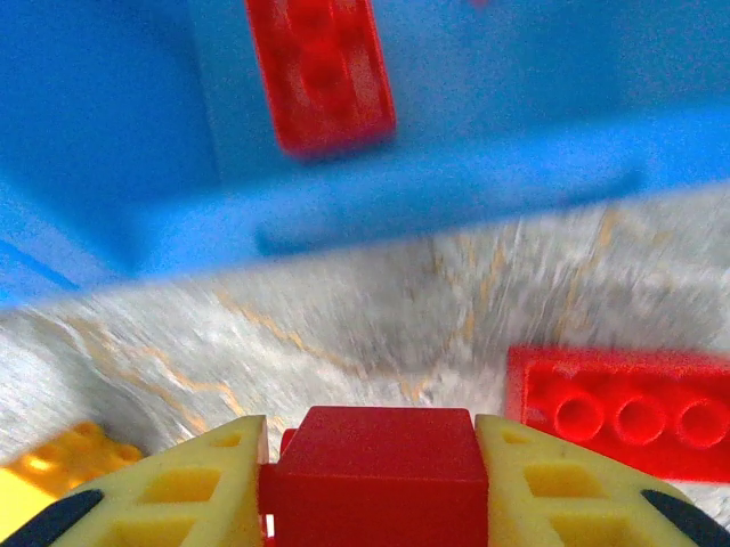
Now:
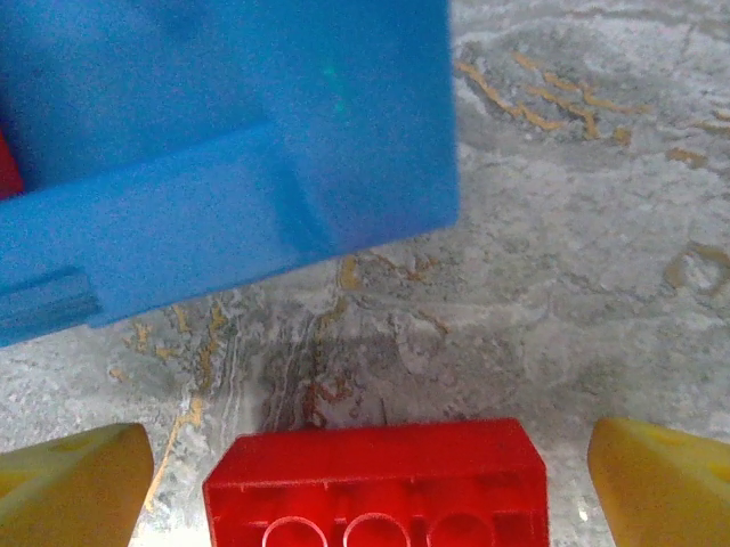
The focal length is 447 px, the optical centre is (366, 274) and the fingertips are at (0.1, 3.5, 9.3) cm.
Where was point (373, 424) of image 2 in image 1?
[606, 349]
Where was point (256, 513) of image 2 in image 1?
[549, 393]
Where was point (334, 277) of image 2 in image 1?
[593, 236]
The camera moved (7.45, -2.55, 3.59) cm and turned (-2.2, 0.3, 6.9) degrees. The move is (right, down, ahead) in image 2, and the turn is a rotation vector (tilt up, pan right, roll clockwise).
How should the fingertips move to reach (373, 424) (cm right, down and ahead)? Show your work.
Same point in image 1: (606, 349)
Lens distortion: small
Corrected for the turn = (606, 349) rotated by (2.2, -0.3, -6.9) degrees = (608, 302)
Disparity in x = 608 - 373 = 235 px
Pixels from centre = 608 - 366 = 242 px
Depth = (focal length * move right - pixels from centre * move ahead) / disparity = (447 * 7.45 - 242 * 3.59) / 235 = (3330.15 - 868.78) / 235 = 2461.37 / 235 = 10.5 cm
Right of the camera = (x - centre x) * depth / focal length = (373 - 366) * 10.5 / 447 = 0.2 cm
Down from the camera = (y - centre y) * depth / focal length = (424 - 274) * 10.5 / 447 = 3.5 cm
Offset = (right, down, depth) - fingertips = (0.2, 3.5, 10.5) - (0.1, 3.5, 9.3) = (0.1, 0.0, 1.2) cm
Between the fingers? maybe
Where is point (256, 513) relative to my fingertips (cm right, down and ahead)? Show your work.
Same point in image 1: (549, 393)
Lens distortion: small
Corrected for the turn = (549, 393) rotated by (2.2, -0.3, -6.9) degrees = (557, 352)
Disparity in x = 557 - 256 = 301 px
Pixels from centre = 557 - 366 = 191 px
Depth = (focal length * move right - pixels from centre * move ahead) / disparity = (447 * 7.45 - 191 * 3.59) / 301 = (3330.15 - 685.69) / 301 = 2644.46 / 301 = 8.8 cm
Right of the camera = (x - centre x) * depth / focal length = (256 - 366) * 8.8 / 447 = -2.2 cm
Down from the camera = (y - centre y) * depth / focal length = (513 - 274) * 8.8 / 447 = 4.7 cm
Offset = (right, down, depth) - fingertips = (-2.2, 4.7, 8.8) - (0.1, 3.5, 9.3) = (-2.3, 1.2, -0.5) cm
Between the fingers? maybe
